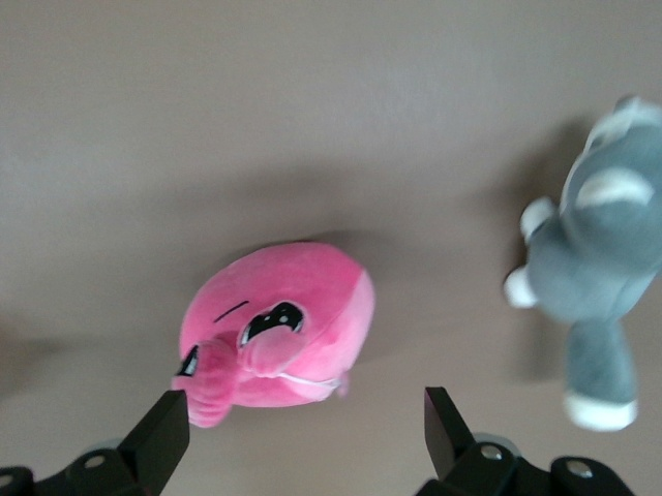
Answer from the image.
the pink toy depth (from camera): 10.1 inches
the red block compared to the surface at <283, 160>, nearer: not visible
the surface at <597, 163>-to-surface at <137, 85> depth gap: 4.3 inches
